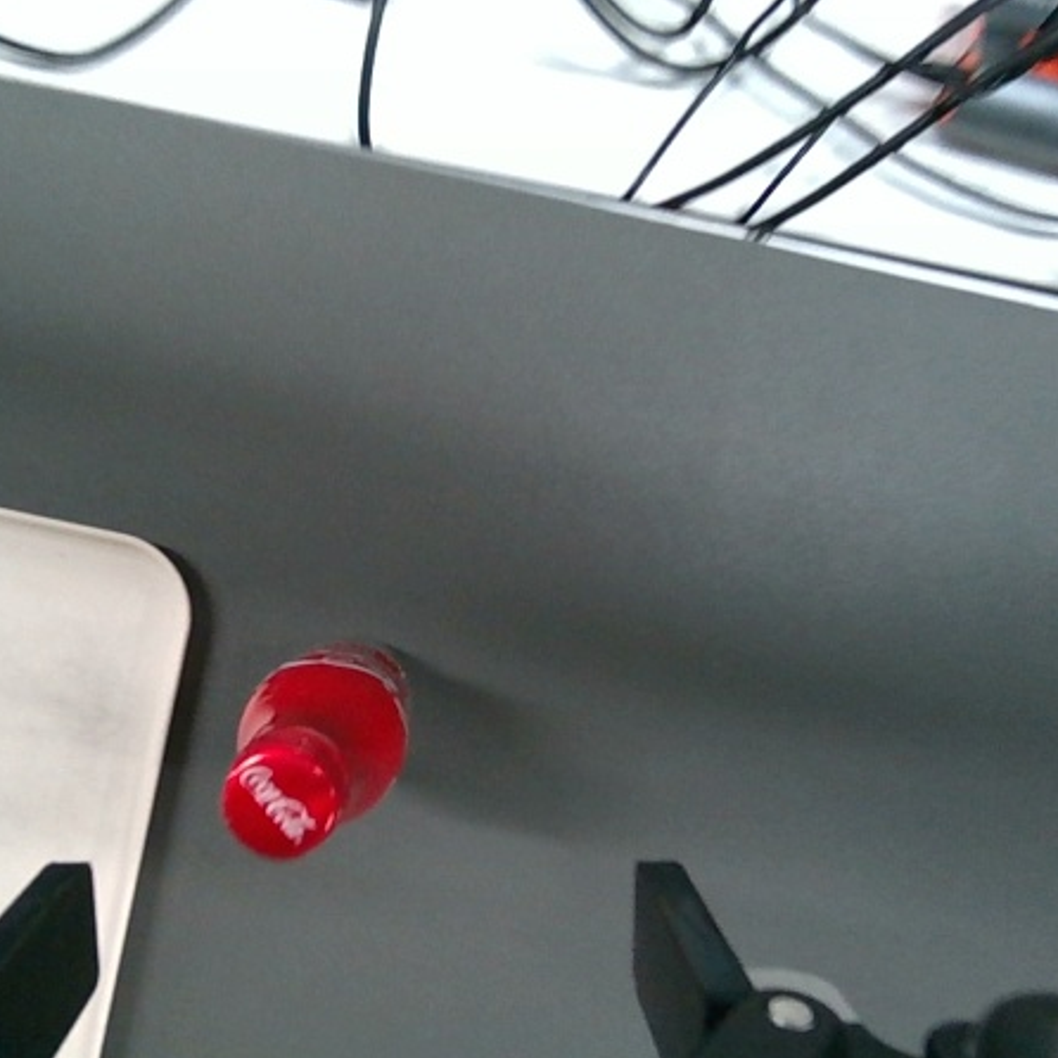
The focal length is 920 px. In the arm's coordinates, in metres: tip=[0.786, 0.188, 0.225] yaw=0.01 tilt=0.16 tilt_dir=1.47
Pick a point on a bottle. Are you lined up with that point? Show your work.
Bottle: pixel (323, 750)
Spot straight below the gripper: (372, 774)
Gap right in the image ≈ -0.010 m
Gap up in the image ≈ 0.011 m
Image right, in the arm's axes = (cos(yaw), sin(yaw)) = (cos(0.01), sin(0.01)) = (1.000, 0.010)
Image up, in the arm's axes = (-sin(yaw), cos(yaw)) = (-0.010, 1.000)
Move = gap right * image right + gap up * image up = -0.010 * (1.000, 0.010) + 0.011 * (-0.010, 1.000) = (-0.010, 0.011) m
Target = tip + move = (0.786, 0.188) + (-0.010, 0.011) = (0.776, 0.199) m
Distance to move = sqrt((-0.010)^2 + 0.011^2) = 0.015 m
Lined up (within 0.02 m)? 0.015 < 0.02, so yes
